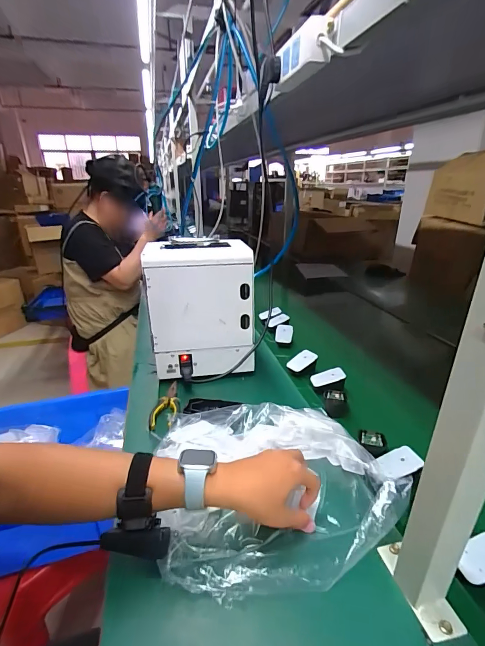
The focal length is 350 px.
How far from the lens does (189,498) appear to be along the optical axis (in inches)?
14.23

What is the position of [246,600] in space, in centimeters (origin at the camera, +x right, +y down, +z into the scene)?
(0.4, 29.0, 34.4)

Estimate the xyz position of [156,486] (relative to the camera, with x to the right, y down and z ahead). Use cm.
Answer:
(-9.1, 17.5, 36.3)

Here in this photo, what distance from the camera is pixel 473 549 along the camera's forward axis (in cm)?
37.4

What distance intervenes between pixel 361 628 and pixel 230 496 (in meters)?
0.18

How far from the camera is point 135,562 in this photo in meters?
0.38

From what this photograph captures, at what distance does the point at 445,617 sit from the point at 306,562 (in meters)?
0.14

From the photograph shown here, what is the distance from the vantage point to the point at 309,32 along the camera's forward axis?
51.8cm

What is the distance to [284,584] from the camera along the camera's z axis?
360 mm

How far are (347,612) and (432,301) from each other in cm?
198.7

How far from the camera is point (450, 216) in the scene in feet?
6.13

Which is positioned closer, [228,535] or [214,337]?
[228,535]

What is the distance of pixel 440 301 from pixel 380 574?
191.3 cm

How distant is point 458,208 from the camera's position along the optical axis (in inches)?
72.24

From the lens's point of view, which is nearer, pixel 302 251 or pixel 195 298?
pixel 195 298

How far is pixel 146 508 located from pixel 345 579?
23.3 cm

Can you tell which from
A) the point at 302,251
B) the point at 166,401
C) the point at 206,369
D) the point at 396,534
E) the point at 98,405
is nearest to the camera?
the point at 396,534

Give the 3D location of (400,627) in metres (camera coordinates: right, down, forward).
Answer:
(0.157, 0.304, 0.324)

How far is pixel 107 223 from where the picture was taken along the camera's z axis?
1.52 metres

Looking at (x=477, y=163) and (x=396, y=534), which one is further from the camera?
(x=477, y=163)

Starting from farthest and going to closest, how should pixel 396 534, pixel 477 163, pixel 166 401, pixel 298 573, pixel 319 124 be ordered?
pixel 477 163, pixel 319 124, pixel 166 401, pixel 396 534, pixel 298 573

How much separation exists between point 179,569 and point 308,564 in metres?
0.14

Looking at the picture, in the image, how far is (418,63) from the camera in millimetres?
747
